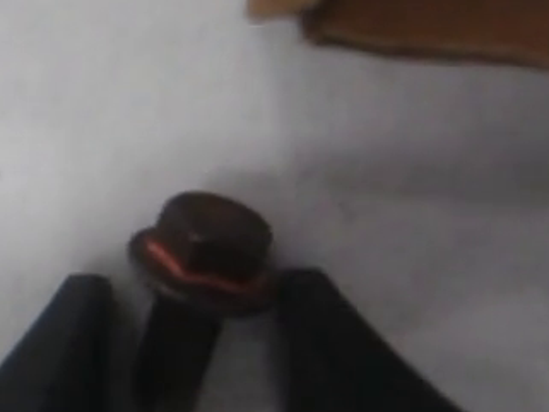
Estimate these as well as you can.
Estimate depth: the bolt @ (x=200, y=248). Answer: 0.104 meters.
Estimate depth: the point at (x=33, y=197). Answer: 0.118 meters.
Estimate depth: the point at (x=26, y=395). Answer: 0.085 meters.
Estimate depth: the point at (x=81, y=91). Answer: 0.113 meters.
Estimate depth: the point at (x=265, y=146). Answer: 0.116 meters.
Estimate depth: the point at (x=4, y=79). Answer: 0.112 meters.
